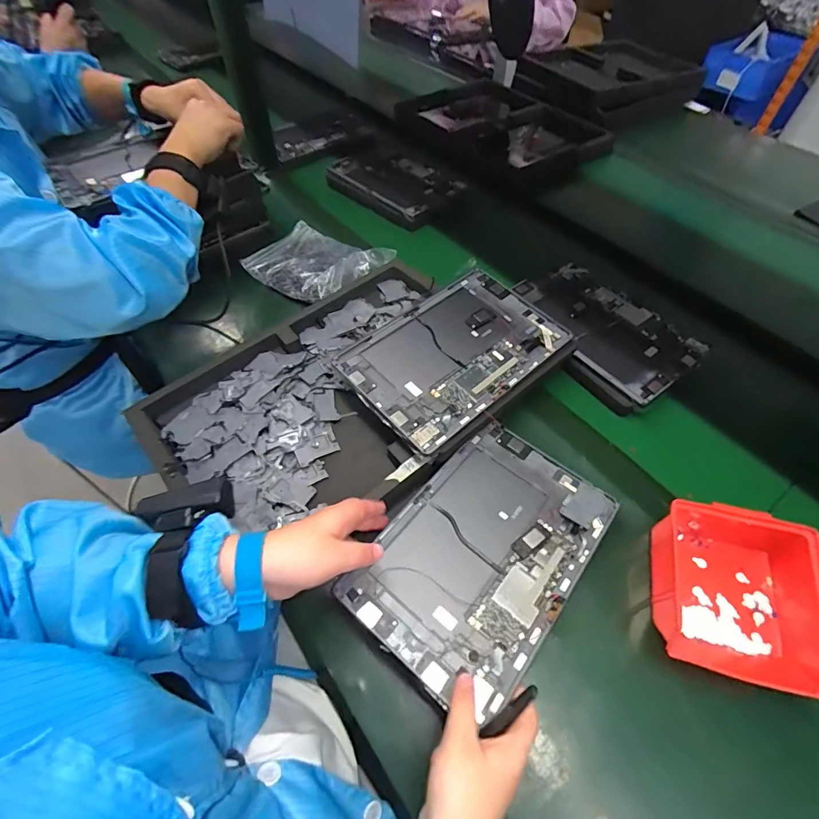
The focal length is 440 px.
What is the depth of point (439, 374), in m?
0.526
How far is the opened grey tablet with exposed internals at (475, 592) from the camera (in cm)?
42.0
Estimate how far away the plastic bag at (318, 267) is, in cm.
70.3
